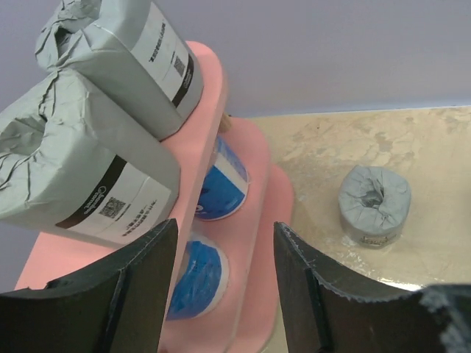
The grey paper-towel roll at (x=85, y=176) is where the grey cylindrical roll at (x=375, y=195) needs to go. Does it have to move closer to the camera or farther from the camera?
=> closer
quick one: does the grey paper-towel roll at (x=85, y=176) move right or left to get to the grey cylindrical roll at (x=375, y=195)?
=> right
